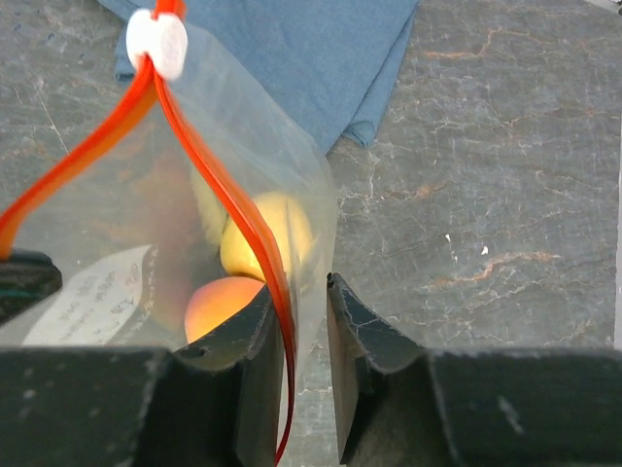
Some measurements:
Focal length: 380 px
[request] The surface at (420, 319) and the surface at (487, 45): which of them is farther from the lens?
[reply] surface at (487, 45)
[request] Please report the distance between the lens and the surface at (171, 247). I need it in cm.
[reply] 34
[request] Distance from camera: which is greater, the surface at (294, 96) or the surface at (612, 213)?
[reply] surface at (612, 213)
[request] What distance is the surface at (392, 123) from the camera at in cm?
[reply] 42
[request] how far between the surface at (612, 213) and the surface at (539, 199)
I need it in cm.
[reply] 11
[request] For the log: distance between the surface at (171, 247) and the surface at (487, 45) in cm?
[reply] 44
